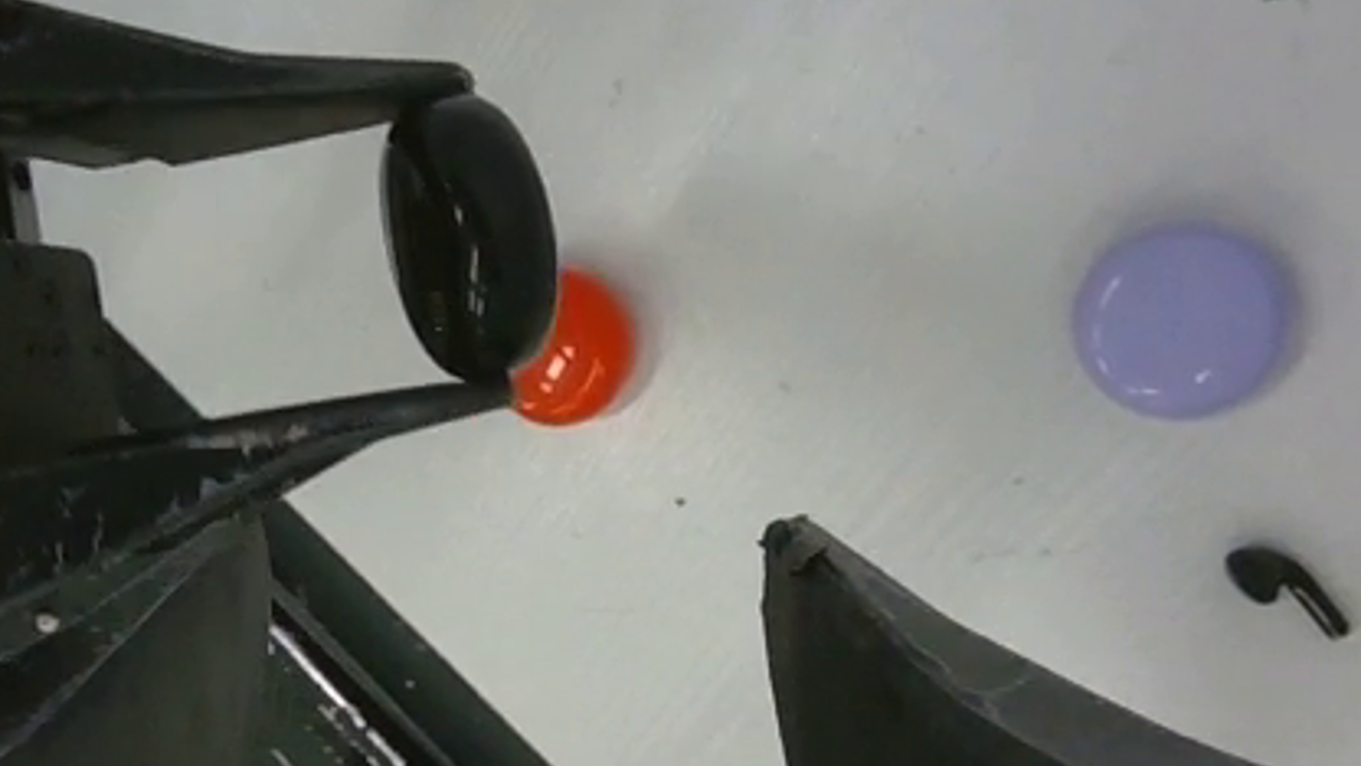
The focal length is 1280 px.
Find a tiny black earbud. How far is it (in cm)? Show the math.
Location: (1261, 574)
Endpoints: (1227, 556), (1347, 616)
Size in pixels = √((1347 − 1227)² + (616 − 556)²) = 134 px
Actual size ≈ 3.2 cm
Distance = focal length × actual size / size in pixels = 1280 × 3.2 / 134 = 30.6 cm
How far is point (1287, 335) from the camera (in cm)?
30.6
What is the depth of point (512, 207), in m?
0.201
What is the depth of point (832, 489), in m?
0.374
